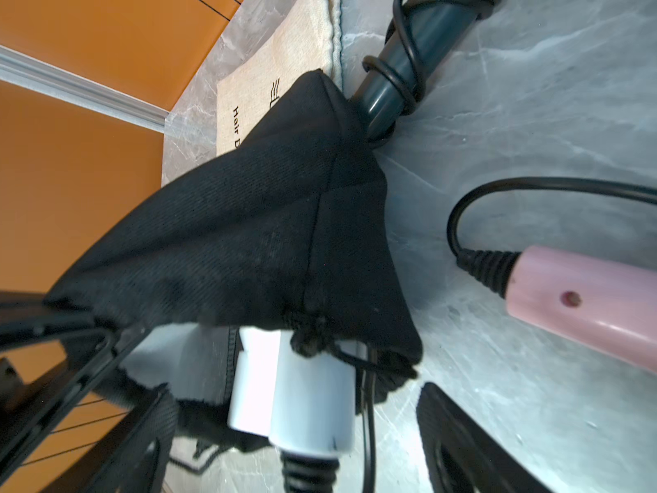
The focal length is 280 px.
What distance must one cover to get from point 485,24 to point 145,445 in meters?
0.25

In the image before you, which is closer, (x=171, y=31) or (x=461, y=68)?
(x=461, y=68)

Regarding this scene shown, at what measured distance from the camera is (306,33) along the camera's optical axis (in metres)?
0.27

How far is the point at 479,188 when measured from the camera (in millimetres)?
148

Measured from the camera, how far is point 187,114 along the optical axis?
52.3cm

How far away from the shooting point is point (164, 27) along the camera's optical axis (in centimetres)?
46.4

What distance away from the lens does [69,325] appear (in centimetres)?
8.8

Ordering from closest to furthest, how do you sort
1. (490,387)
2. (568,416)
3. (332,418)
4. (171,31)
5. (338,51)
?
(332,418)
(568,416)
(490,387)
(338,51)
(171,31)

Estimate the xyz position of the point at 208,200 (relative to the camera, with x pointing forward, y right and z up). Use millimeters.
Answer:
(105, -49, 17)

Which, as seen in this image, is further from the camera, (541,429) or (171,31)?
(171,31)

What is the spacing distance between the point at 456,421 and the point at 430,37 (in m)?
0.17

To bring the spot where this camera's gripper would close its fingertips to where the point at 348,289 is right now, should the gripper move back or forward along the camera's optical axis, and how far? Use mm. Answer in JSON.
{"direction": "forward", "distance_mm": 18}

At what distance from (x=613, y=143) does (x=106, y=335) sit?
22.7 centimetres

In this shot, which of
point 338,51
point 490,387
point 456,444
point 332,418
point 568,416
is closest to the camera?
point 456,444

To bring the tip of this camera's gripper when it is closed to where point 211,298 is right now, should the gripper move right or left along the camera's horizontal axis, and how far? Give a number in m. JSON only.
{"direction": "left", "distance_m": 0.029}

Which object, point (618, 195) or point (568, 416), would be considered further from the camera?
point (568, 416)

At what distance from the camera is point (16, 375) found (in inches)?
4.14

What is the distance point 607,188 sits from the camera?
115 millimetres

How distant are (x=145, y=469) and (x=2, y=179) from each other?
70.4 cm

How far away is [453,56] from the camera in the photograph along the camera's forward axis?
7.35 inches

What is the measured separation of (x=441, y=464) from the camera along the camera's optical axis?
0.09 meters

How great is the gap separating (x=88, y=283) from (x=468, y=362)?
0.19 m

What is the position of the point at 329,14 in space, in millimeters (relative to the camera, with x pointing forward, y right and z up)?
(249, 0, 197)

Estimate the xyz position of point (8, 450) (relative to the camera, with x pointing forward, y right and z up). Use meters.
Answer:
(0.081, -0.107, -0.064)

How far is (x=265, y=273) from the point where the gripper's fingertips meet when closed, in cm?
4.1

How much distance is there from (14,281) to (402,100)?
0.71 m

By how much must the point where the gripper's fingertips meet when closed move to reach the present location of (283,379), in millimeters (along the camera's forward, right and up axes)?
(9, -6, 1)
